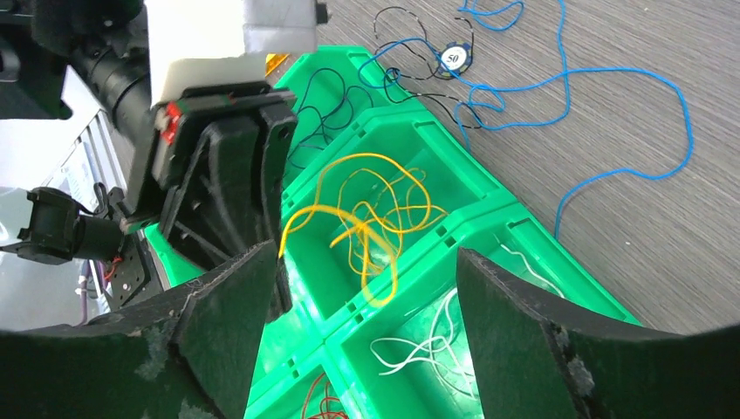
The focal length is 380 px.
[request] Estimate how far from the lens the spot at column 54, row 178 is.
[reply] The distance between the lens and the spot at column 54, row 178 is 0.743 meters.
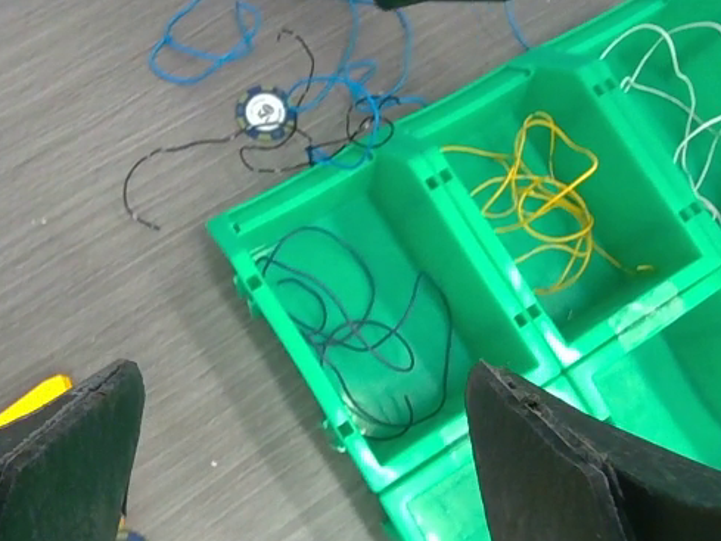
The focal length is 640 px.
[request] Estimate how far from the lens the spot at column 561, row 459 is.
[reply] The distance between the lens and the spot at column 561, row 459 is 0.095 meters.
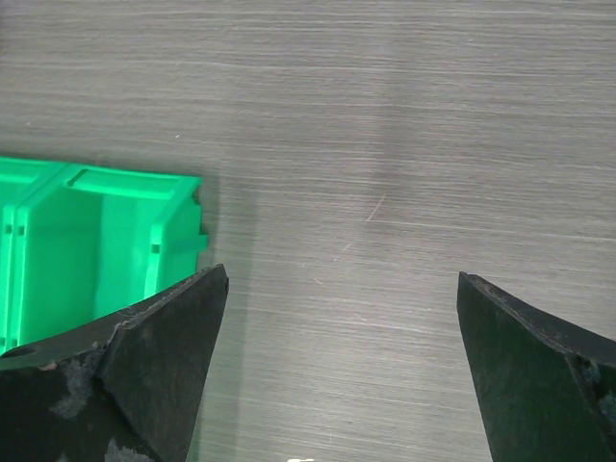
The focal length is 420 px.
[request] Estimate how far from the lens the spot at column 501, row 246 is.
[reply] The distance between the lens and the spot at column 501, row 246 is 0.330 meters.
